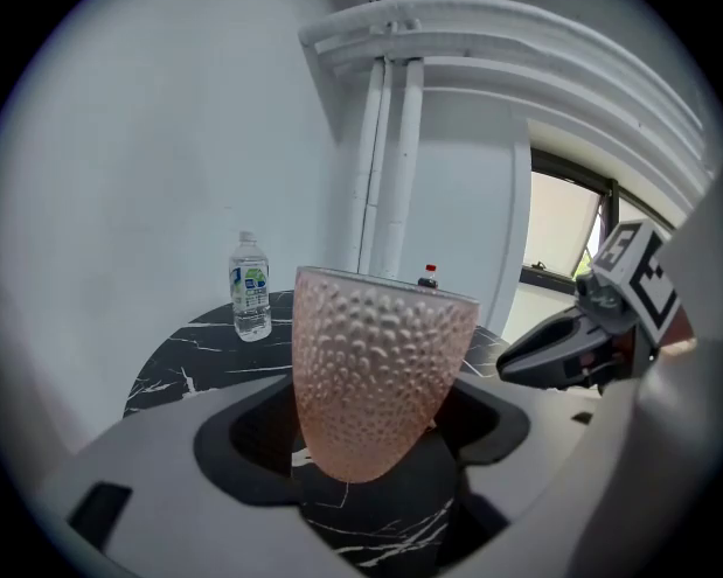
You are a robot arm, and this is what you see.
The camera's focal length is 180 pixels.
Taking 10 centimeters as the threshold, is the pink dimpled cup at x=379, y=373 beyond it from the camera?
No
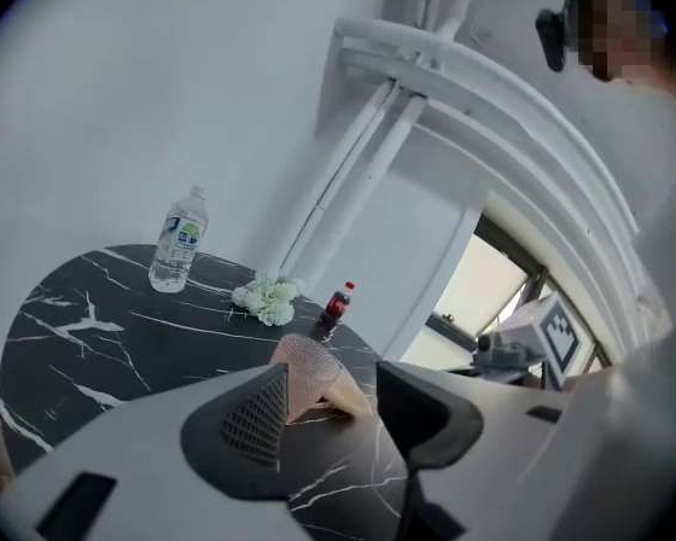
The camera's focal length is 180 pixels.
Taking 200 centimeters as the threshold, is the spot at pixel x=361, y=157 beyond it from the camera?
No
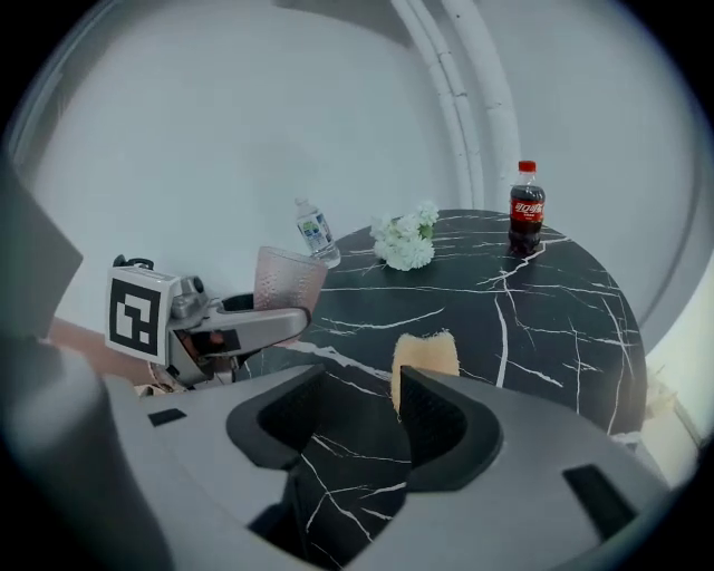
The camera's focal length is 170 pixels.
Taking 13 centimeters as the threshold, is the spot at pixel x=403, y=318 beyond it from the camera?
Yes
